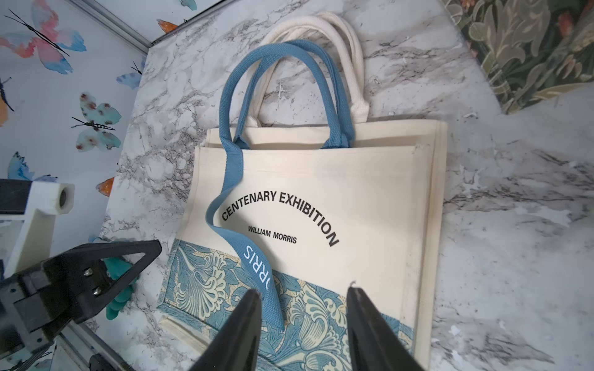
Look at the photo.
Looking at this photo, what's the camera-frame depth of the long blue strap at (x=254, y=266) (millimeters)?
260
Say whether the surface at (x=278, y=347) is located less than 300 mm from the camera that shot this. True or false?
true
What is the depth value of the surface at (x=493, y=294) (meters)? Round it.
0.18
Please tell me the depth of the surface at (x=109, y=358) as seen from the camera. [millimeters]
402
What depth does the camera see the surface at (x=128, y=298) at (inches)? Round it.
16
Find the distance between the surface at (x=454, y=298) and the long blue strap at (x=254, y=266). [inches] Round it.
8
